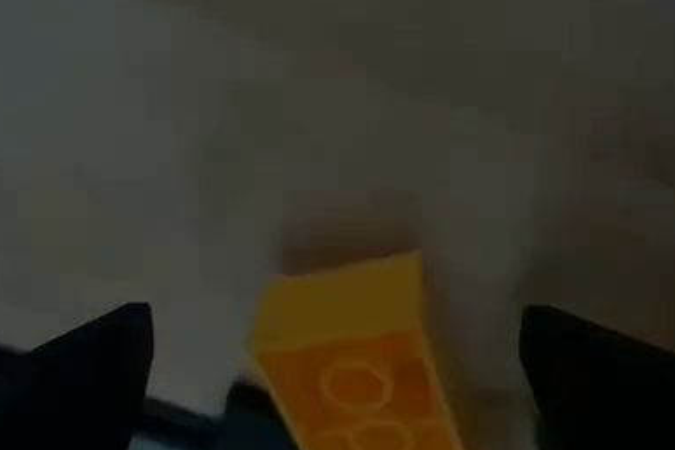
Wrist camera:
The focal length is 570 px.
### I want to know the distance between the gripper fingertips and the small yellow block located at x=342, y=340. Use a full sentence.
The small yellow block located at x=342, y=340 is located 1.6 centimetres from the end effector's fingertips.

